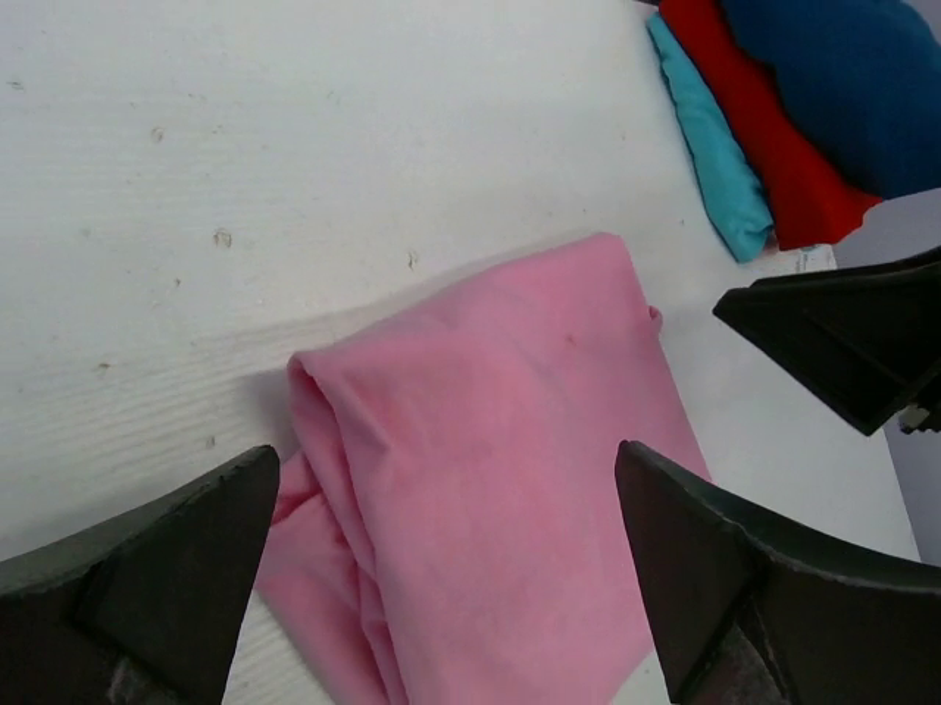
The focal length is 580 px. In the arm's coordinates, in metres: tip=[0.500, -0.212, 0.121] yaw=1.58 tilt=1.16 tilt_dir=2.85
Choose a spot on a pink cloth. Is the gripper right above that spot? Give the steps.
Pink cloth: at (446, 564)
Going straight down, the gripper lands at: (324, 462)
Error right in the image ~ 0.049 m
Error up in the image ~ -0.038 m
Image right, in the arm's axes = (cos(yaw), sin(yaw)) = (cos(1.58), sin(1.58)) = (-0.009, 1.000)
Image up, in the arm's axes = (-sin(yaw), cos(yaw)) = (-1.000, -0.009)
Move = error right * image right + error up * image up = 0.049 * (-0.009, 1.000) + (-0.038) * (-1.000, -0.009) = (0.038, 0.049) m
Target = tip + move = (0.500, -0.212) + (0.038, 0.049) = (0.538, -0.163) m
Distance to move = sqrt(0.038**2 + 0.049**2) = 0.062 m
Lined up (within 0.02 m)? 0.062 >= 0.02, so no
